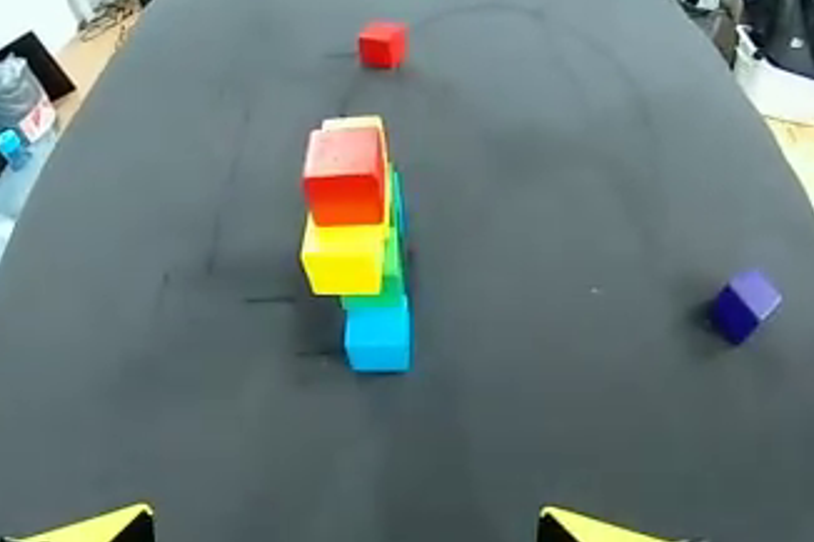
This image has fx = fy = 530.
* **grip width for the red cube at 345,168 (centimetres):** 3
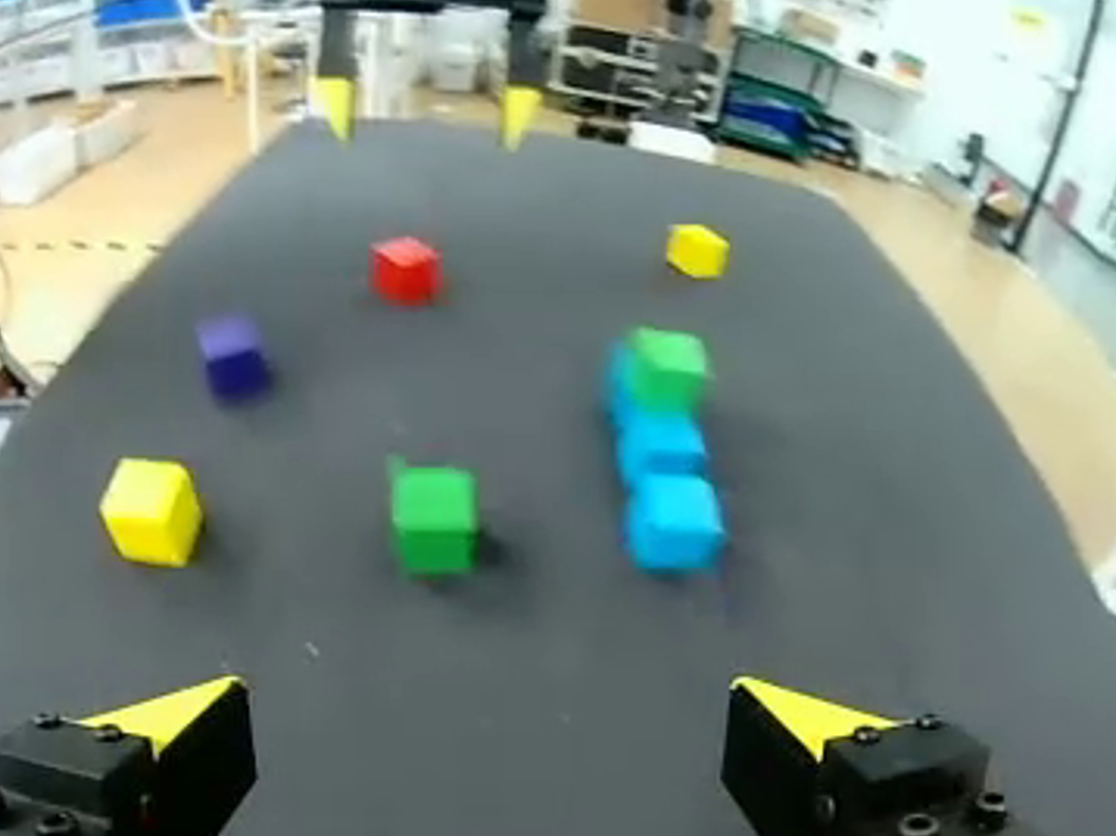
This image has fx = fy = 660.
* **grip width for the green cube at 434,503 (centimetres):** 3
